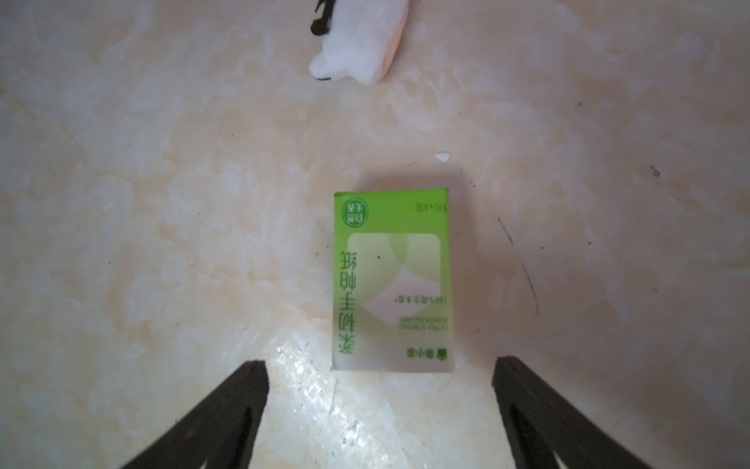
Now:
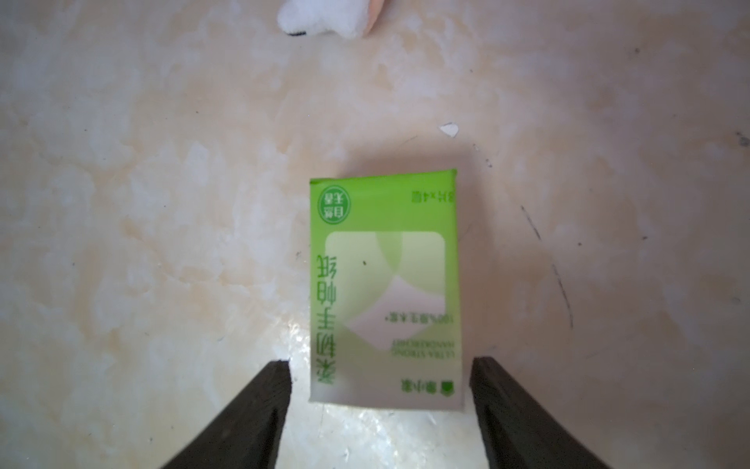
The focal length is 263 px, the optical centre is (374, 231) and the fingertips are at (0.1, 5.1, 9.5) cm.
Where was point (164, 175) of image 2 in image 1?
[200, 186]
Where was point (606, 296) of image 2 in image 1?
[562, 288]
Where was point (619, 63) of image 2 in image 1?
[568, 112]
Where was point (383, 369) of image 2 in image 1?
[392, 340]
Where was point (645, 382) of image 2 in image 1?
[593, 355]
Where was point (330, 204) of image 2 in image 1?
[352, 212]
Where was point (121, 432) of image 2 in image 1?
[146, 416]
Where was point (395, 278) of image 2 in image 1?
[402, 269]
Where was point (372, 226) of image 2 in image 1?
[385, 229]
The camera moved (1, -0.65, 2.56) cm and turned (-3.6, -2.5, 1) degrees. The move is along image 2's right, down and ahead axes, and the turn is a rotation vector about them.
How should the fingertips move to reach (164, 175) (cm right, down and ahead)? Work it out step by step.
In image 1: (200, 186)
Lens distortion: small
With the camera's turn undone = (200, 186) rotated by (3.6, 2.5, -1) degrees = (213, 173)
Parallax in x = 213 - 164 = 49 px
Pixels from centre = 213 - 374 = -161 px
Depth = (focal length × move right - pixels from centre × move ahead) / parallax = (263 × 1 - (-161) × 2.56) / 49 = (263 - (-412.16)) / 49 = 675.16 / 49 = 13.8 cm
Right of the camera ≈ -11.1 cm
Down from the camera ≈ -2.8 cm
From the fingertips = (right, down, depth) - fingertips = (-11.1, -2.8, 13.8) - (0.1, 5.1, 9.5) = (-11.2, -7.9, 4.3) cm
Would closing now pinch that exact spot? no
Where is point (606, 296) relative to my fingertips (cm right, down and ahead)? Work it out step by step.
In image 1: (562, 288)
Lens distortion: small
With the camera's turn undone = (562, 288) rotated by (3.6, 2.5, -1) degrees = (578, 269)
Parallax in x = 578 - 606 = -28 px
Pixels from centre = 578 - 374 = 204 px
Depth = (focal length × move right - pixels from centre × move ahead) / parallax = (263 × 1 - 204 × 2.56) / (-28) = (263 - 522.24) / (-28) = -259.24 / (-28) = 9.3 cm
Right of the camera ≈ 8.2 cm
Down from the camera ≈ 2.1 cm
From the fingertips = (right, down, depth) - fingertips = (8.2, 2.1, 9.3) - (0.1, 5.1, 9.5) = (8.1, -3.0, -0.2) cm
Would closing now pinch that exact spot? no
